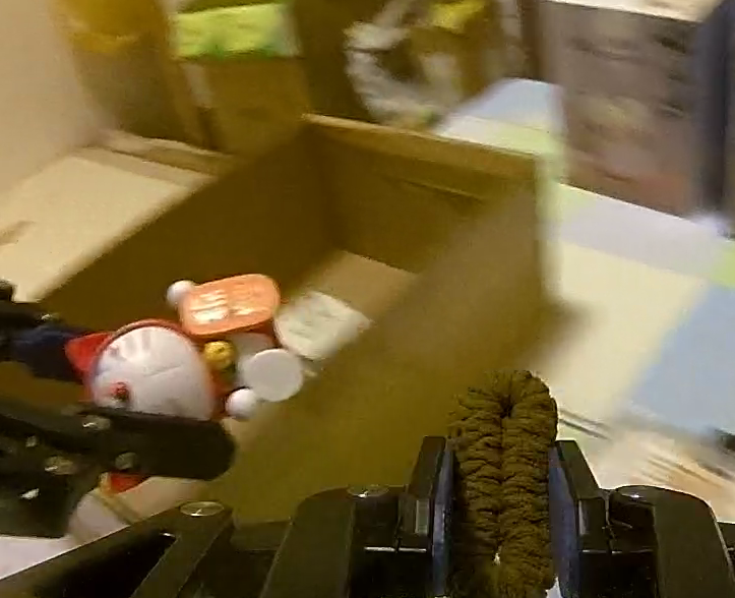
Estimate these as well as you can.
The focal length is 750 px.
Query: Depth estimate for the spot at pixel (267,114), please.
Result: Approx. 55in
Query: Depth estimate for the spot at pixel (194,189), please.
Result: Approx. 21in
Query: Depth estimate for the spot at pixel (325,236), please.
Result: Approx. 26in
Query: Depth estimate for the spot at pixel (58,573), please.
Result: Approx. 3in
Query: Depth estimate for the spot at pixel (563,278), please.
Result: Approx. 23in
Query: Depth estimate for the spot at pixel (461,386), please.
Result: Approx. 18in
